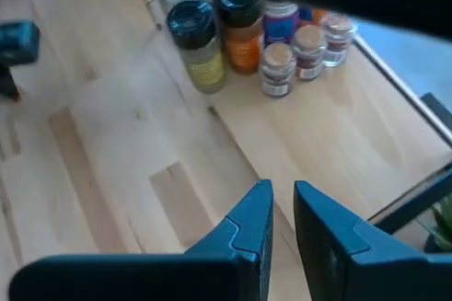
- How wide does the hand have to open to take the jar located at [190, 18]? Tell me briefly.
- The jar located at [190, 18] is roughly 3.8 centimetres across.
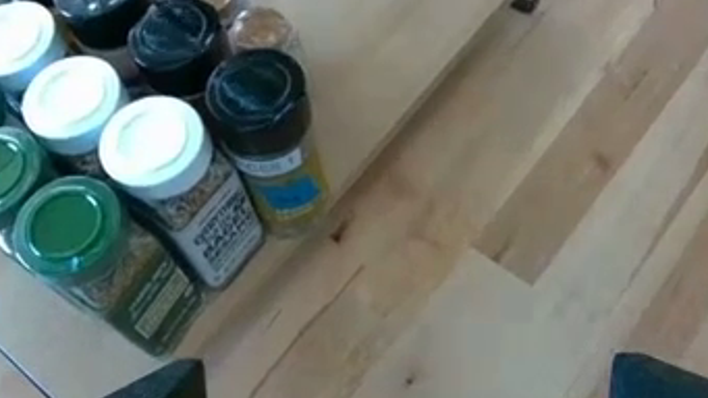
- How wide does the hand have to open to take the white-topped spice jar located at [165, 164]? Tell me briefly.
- The white-topped spice jar located at [165, 164] is roughly 3.9 centimetres across.
